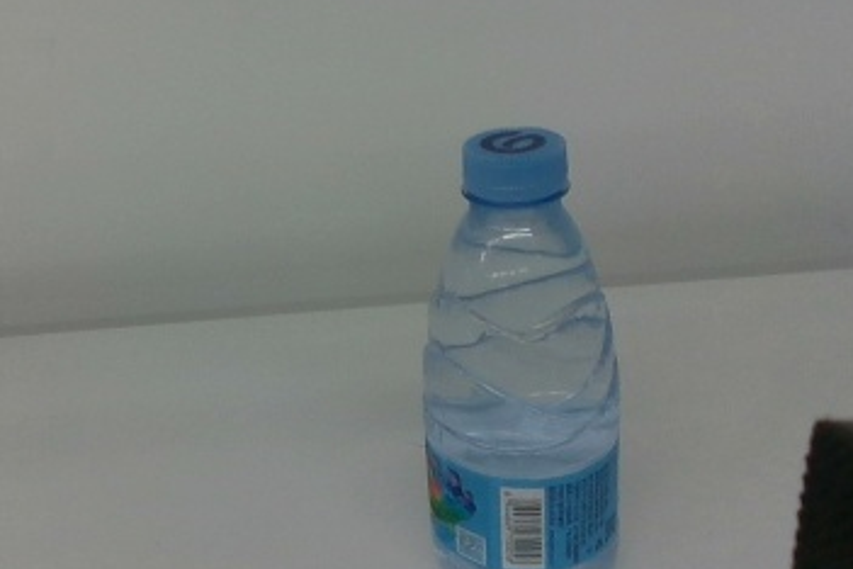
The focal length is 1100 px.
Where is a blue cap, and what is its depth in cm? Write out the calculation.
Position in the image: (516, 156)
Opposite edges: (462, 166), (565, 166)
Size in the image = 565 - 462 = 103 px
Actual size ~ 2.9 cm
Depth = focal length * actual size / size in the image = 1100 * 2.9 / 103 = 31.0 cm
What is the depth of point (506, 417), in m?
0.334
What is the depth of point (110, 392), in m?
0.541
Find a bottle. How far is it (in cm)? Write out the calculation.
Position in the image: (521, 395)
Opposite edges: (424, 372), (616, 372)
Size in the image = 616 - 424 = 192 px
Actual size ~ 5.9 cm
Depth = focal length * actual size / size in the image = 1100 * 5.9 / 192 = 33.8 cm
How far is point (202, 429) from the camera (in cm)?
50.4
